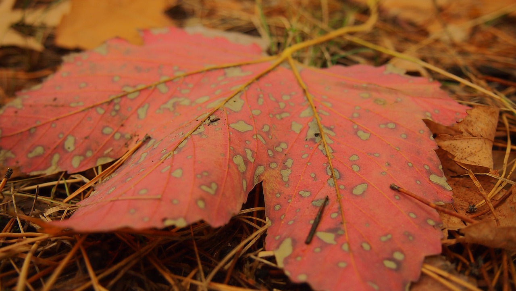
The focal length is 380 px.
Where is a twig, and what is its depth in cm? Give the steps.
Pixel: (484, 195)
Endpoints: (468, 169), (499, 225)
Size in pixels = sqrt((499 - 468)^2 + (225 - 169)^2) = 64 px
Real size ≈ 1.7 cm
Depth = focal length * real size / size in pixels = 380 * 1.7 / 64 = 10.1 cm
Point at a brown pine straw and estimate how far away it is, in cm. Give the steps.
Pixel: (432, 204)
Endpoints: (390, 186), (476, 222)
Size in pixels = sqrt((476 - 390)^2 + (222 - 186)^2) = 93 px
Real size ≈ 2.2 cm
Depth = focal length * real size / size in pixels = 380 * 2.2 / 93 = 9.0 cm
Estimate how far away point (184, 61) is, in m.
0.12
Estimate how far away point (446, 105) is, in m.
0.11
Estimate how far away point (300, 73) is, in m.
0.12
